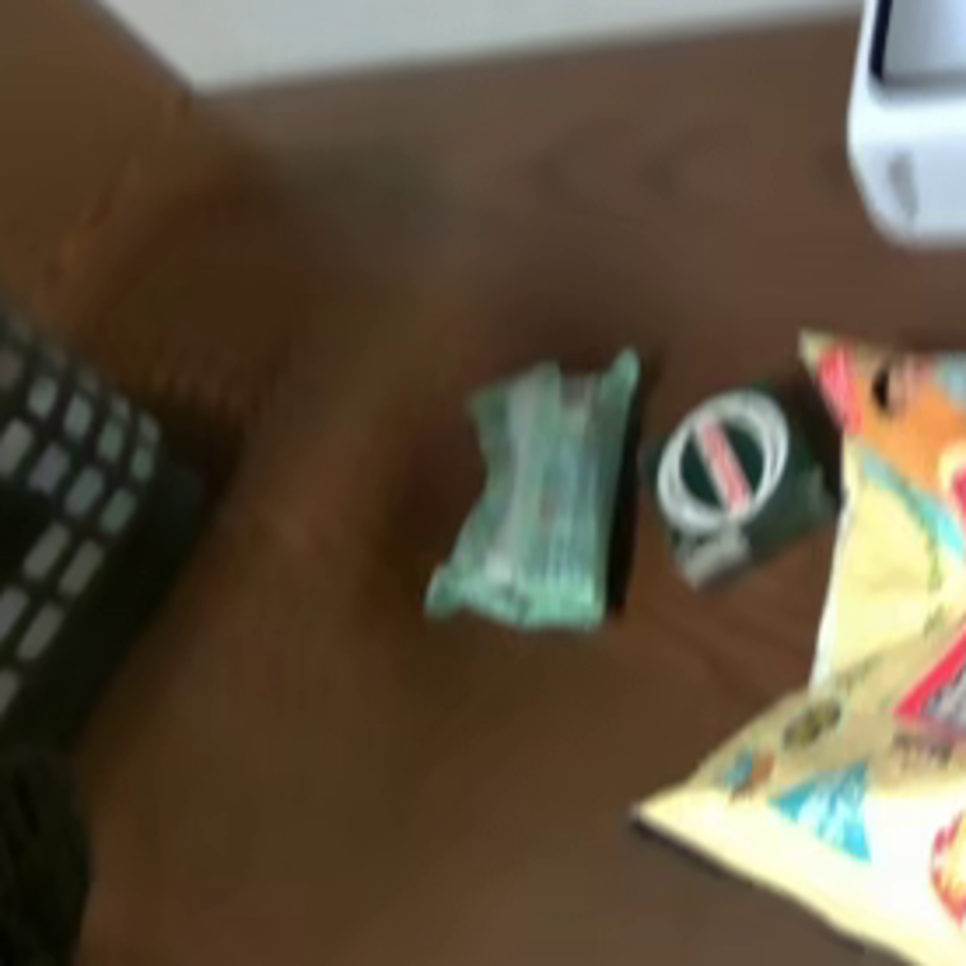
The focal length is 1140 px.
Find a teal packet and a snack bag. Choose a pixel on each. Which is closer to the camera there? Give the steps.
Teal packet: at (526, 568), depth ≈ 44.8 cm
Snack bag: at (876, 799), depth ≈ 29.6 cm
Compare the depths: 29.6 < 44.8
Closer to the camera: snack bag
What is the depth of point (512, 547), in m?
0.454
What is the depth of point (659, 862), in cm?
38.7
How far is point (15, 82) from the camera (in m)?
0.922
